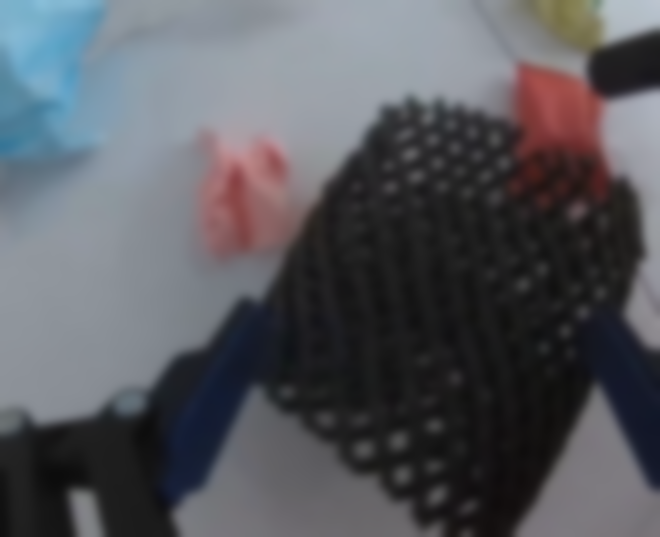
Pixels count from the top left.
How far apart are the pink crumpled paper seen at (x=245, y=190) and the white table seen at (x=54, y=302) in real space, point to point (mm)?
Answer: Approximately 103 mm
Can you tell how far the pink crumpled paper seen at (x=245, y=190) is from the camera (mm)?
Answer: Approximately 178 mm
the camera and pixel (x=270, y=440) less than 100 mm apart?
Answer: No
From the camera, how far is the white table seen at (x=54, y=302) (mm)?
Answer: Approximately 184 mm
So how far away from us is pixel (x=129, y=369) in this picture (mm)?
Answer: Approximately 177 mm
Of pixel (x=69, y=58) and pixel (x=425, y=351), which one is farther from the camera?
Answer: Pixel (x=69, y=58)
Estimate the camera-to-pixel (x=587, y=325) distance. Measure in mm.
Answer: Approximately 102 mm
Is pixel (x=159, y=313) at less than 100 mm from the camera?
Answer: No
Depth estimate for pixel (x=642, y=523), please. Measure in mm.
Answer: Approximately 154 mm
